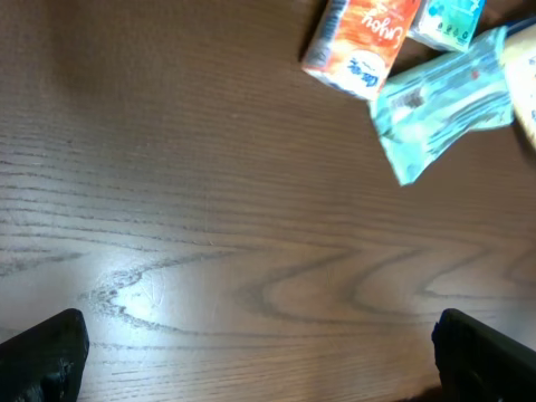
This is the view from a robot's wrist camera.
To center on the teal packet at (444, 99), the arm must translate right.
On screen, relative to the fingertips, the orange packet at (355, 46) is higher.
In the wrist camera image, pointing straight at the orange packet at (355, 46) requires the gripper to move up.
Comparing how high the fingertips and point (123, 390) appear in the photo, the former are higher.
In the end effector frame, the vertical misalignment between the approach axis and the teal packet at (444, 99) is 23 mm up.
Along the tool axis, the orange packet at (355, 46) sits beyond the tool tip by 169 mm.
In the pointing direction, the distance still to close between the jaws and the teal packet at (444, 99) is 199 mm.
